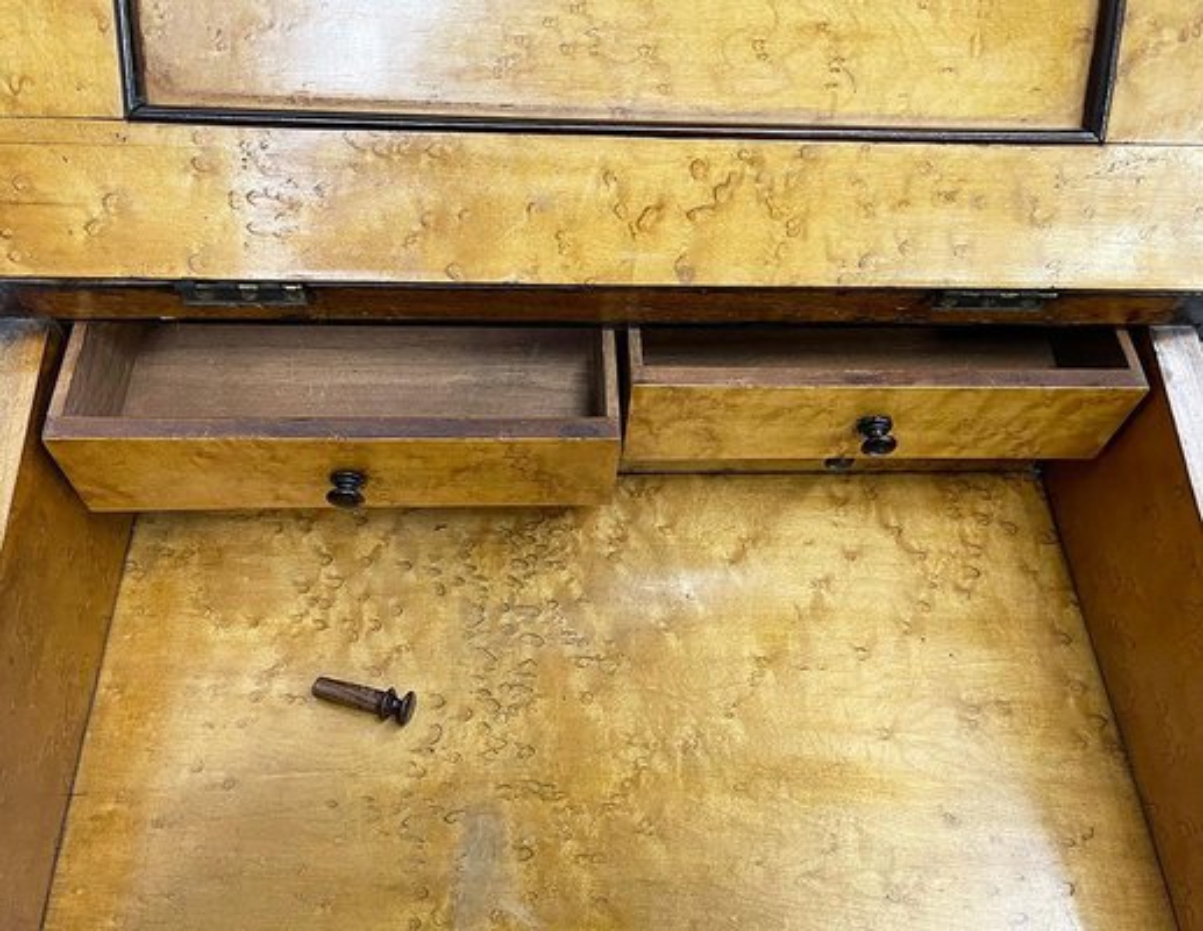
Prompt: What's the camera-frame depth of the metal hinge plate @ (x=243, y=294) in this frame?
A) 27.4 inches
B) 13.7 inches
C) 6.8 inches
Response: A

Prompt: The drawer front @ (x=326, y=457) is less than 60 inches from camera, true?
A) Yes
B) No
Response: A

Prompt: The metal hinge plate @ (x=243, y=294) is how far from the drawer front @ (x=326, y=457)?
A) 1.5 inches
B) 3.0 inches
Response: B

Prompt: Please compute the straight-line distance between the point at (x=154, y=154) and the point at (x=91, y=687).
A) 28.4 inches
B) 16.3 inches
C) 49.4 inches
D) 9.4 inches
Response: D

